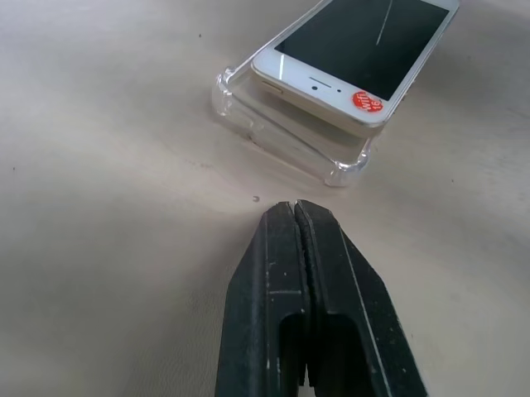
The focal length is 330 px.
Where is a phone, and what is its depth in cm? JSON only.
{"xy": [346, 65], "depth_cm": 12.1}
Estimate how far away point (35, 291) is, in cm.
8.0
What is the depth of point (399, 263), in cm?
9.4
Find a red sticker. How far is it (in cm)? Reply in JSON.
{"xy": [361, 99], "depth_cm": 11.0}
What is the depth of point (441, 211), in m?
0.105
